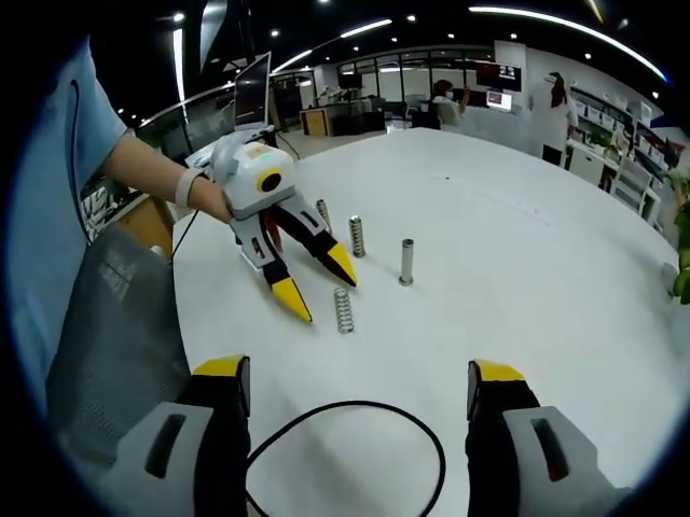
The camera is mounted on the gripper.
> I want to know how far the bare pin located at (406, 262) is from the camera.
0.239 m
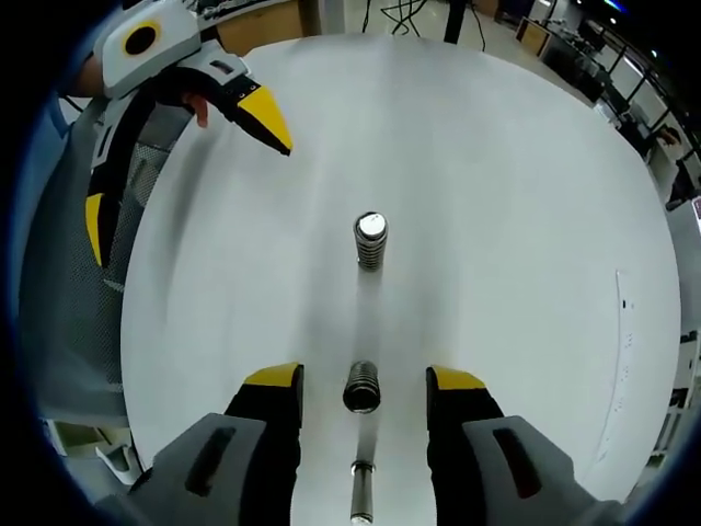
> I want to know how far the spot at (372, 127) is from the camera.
0.186 m
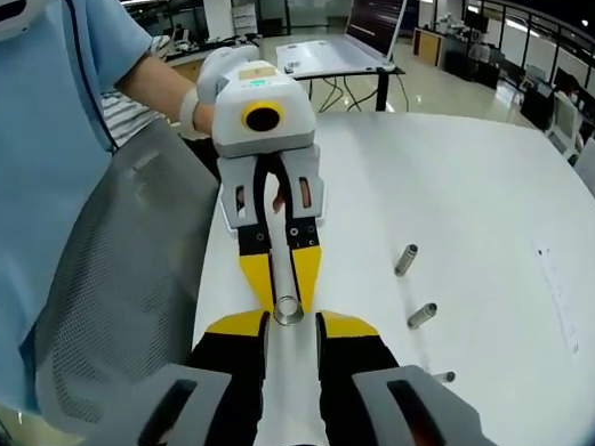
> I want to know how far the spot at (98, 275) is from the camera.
0.201 m
